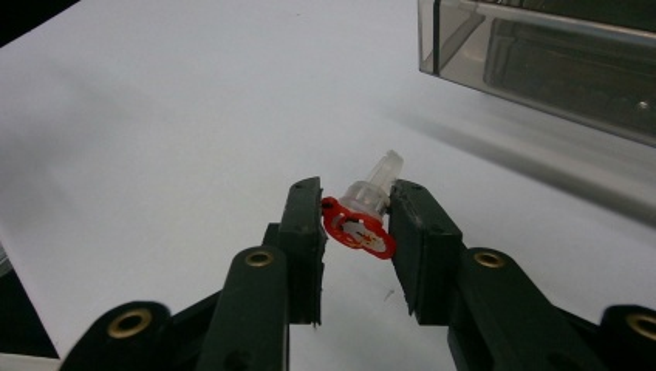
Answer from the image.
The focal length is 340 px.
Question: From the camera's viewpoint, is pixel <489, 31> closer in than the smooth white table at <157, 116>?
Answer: yes

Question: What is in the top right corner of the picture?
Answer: A clear, see-through plastic box

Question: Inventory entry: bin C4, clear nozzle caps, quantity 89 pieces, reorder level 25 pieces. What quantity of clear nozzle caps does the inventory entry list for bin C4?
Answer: The entry lists 89 pieces.

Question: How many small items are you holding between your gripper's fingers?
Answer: Just one

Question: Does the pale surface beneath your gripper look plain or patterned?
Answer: It looks plain and white, with no printed pattern, only some soft shadows.

